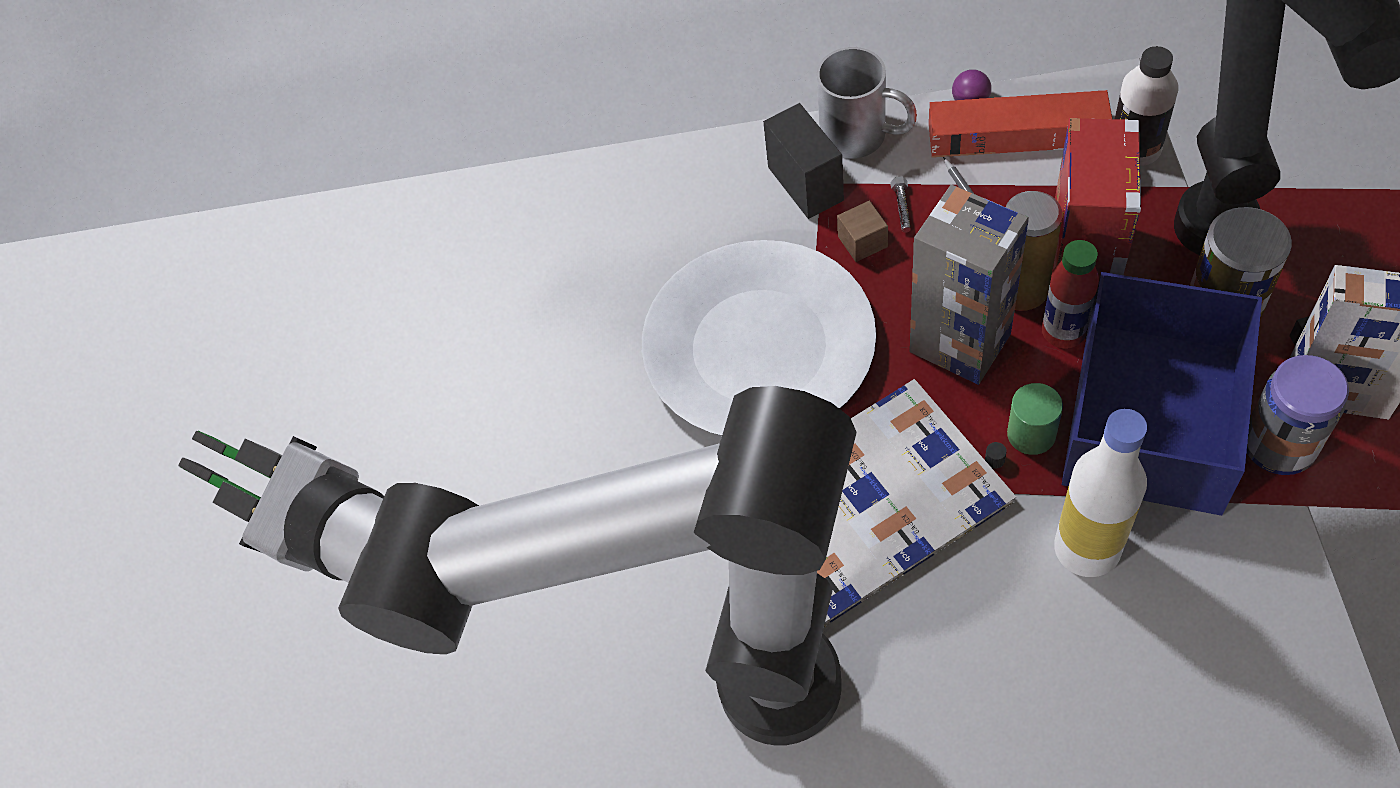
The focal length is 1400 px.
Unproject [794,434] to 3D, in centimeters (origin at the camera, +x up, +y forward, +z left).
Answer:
(-2.4, 84.6, -5.7)

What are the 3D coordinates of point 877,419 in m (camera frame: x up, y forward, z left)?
(-0.025, 1.352, -0.172)

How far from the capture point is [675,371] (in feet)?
4.603

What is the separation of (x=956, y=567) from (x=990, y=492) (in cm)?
7.9

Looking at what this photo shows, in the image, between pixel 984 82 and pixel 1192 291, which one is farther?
pixel 984 82

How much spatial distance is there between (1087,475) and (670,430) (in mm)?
425

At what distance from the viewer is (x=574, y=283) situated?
1.487 metres

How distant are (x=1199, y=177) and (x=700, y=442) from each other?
145.9 centimetres

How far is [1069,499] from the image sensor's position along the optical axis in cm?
118.3

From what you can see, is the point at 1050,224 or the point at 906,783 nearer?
the point at 906,783

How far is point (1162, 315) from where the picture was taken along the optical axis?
134.2cm

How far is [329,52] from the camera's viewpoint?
2.846 meters

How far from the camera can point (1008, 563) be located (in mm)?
1277

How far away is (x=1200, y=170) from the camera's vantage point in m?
2.466

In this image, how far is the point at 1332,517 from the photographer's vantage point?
212.0cm

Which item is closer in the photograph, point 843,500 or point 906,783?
point 906,783

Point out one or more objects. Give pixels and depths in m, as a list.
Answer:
- bolt (901, 201): 1.477 m
- bottle (1103, 498): 1.136 m

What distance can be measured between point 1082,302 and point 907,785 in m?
0.473
